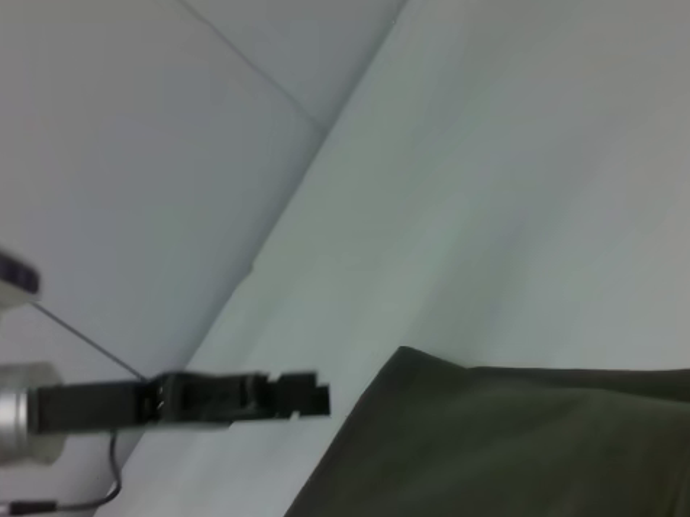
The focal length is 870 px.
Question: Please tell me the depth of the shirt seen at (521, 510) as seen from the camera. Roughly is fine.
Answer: 37 cm.

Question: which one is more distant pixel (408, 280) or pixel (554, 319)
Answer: Pixel (408, 280).

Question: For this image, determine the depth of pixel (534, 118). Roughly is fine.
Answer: 62 cm.

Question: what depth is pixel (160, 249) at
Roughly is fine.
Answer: 95 cm.

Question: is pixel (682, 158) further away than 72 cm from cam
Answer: No.

